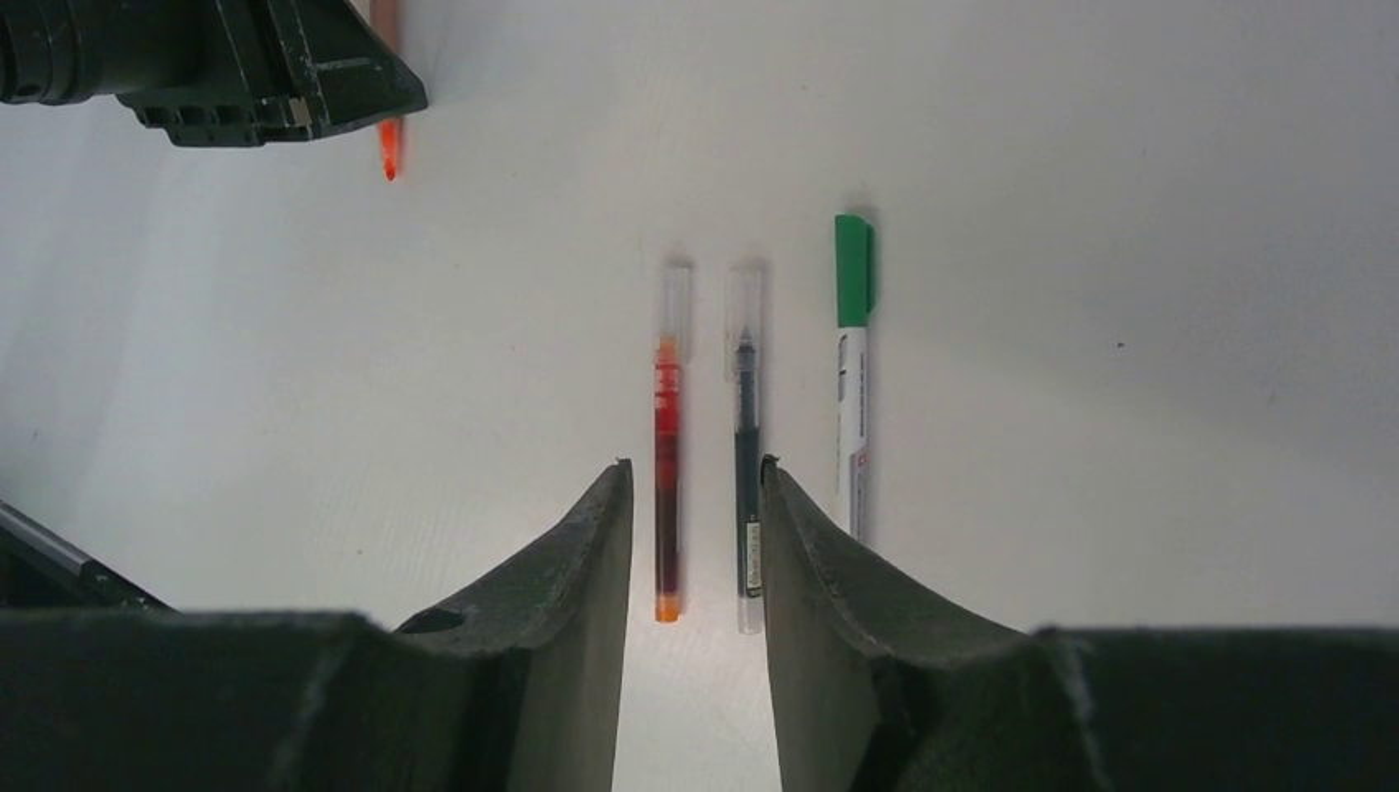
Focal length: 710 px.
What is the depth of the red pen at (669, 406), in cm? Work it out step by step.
Actual size ≈ 14.6 cm
Edges: (664, 621), (674, 263)
Size in the image = √((674 − 664)² + (621 − 263)²) = 358 px
Depth = focal length × actual size ÷ size in the image = 710 × 14.6 ÷ 358 = 29.0 cm
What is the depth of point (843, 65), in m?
0.27
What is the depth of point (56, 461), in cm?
42.1
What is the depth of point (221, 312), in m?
0.38
